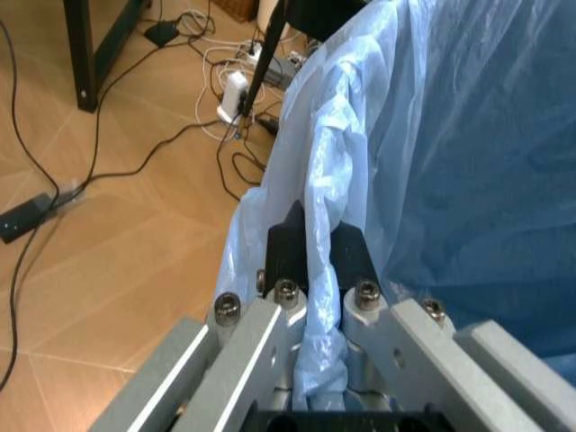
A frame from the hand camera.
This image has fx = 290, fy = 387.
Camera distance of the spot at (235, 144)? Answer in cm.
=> The depth is 124.1 cm.
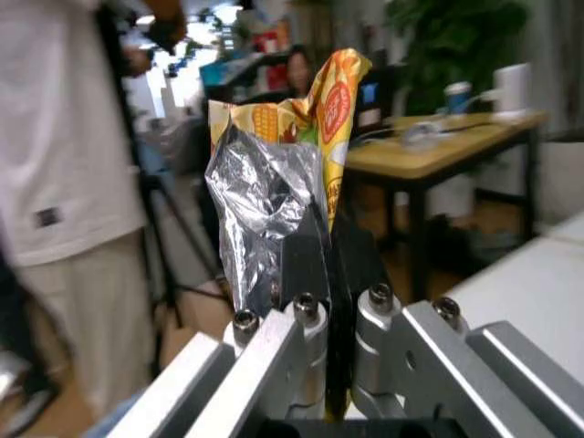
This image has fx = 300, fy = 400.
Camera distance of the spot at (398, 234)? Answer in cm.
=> The depth is 228.1 cm.
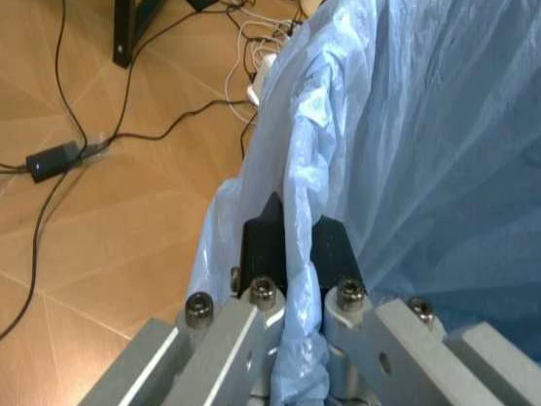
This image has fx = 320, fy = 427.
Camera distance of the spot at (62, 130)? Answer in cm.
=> The depth is 91.8 cm.
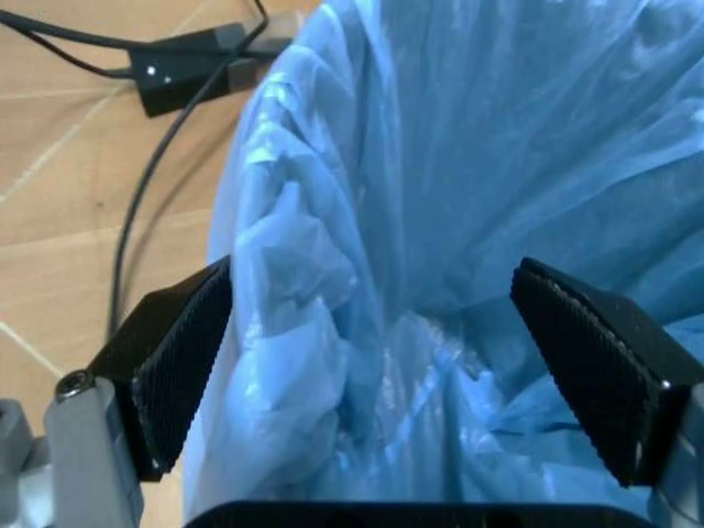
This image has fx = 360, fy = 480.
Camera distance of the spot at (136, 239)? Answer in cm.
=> The depth is 31.7 cm.
